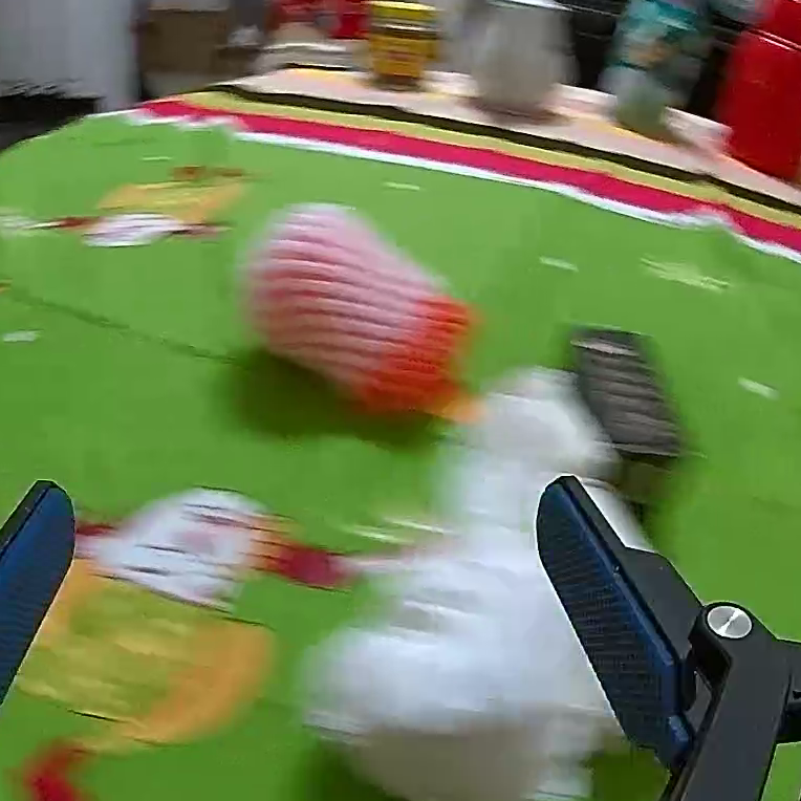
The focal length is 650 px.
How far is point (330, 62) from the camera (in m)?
2.648
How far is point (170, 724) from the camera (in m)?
0.165
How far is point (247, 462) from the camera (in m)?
0.260
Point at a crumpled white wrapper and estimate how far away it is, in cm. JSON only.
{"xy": [469, 633], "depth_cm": 13.4}
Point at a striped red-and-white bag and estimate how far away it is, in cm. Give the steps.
Position in the image: (355, 318)
Opposite edges: (253, 246), (457, 372)
Size in pixels = sqrt((457 - 253)^2 + (372 - 246)^2) = 240 px
Physical size ≈ 10.6 cm
Depth = focal length * physical size / size in pixels = 650 * 10.6 / 240 = 28.7 cm
